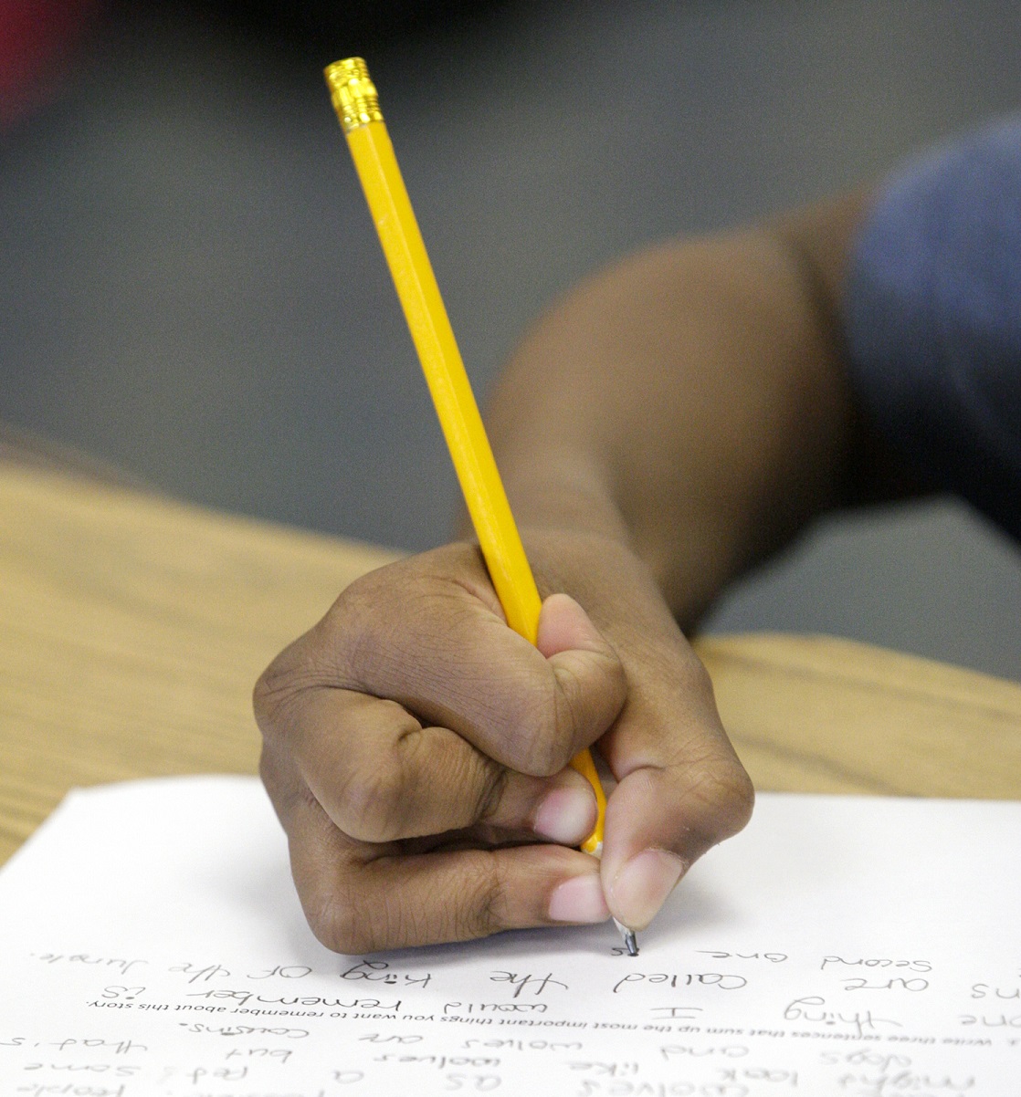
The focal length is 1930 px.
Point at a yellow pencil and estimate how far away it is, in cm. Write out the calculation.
Position in the image: (445, 367)
Endpoints: (340, 64), (629, 945)
Apparent span = √((629 - 340)² + (945 - 64)²) = 927 px
Physical span ≈ 16.8 cm
Depth = focal length · physical span / apparent span = 1930 · 16.8 / 927 = 35.0 cm
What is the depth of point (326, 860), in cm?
34.9
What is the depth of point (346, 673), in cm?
35.1
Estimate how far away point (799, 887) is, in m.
0.377
